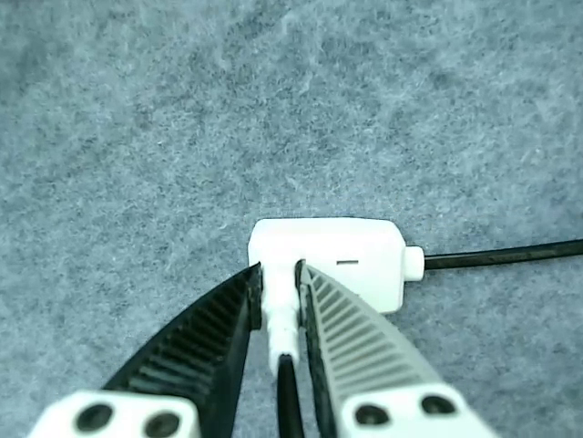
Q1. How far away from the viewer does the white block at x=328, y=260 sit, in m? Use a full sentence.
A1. The white block at x=328, y=260 is at a depth of 0.133 m.

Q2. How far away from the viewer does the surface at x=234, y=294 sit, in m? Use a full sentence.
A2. The surface at x=234, y=294 is at a depth of 0.117 m.

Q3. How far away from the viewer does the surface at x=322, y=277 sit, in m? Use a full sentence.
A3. The surface at x=322, y=277 is at a depth of 0.124 m.

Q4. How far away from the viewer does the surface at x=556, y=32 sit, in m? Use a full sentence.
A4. The surface at x=556, y=32 is at a depth of 0.123 m.

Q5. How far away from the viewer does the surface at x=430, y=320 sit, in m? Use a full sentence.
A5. The surface at x=430, y=320 is at a depth of 0.153 m.

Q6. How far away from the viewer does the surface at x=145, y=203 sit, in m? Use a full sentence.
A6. The surface at x=145, y=203 is at a depth of 0.143 m.

